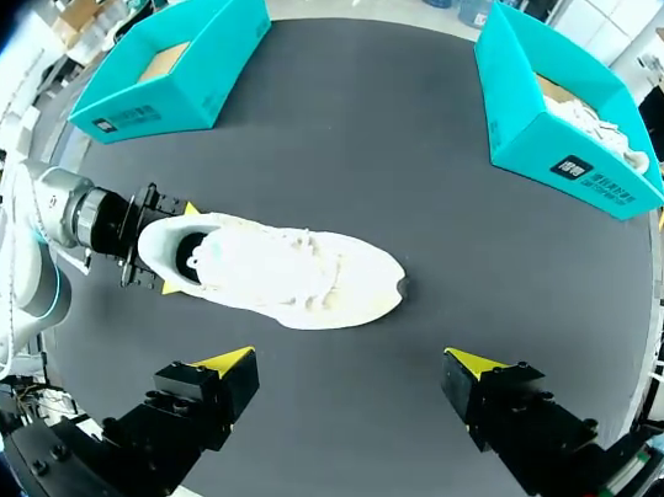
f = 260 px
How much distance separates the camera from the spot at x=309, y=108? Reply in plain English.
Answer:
The camera is 345mm from the spot at x=309, y=108.
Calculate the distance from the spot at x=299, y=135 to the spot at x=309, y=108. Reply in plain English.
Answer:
That's roughly 51mm.
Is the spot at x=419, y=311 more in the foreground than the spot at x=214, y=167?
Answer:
Yes
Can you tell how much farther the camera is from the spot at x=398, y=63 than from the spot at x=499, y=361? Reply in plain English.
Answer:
The spot at x=398, y=63 is 81mm farther back.
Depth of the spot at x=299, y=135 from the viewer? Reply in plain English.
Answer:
It's about 338mm away.
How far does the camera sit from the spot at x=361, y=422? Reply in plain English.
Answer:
About 273mm.
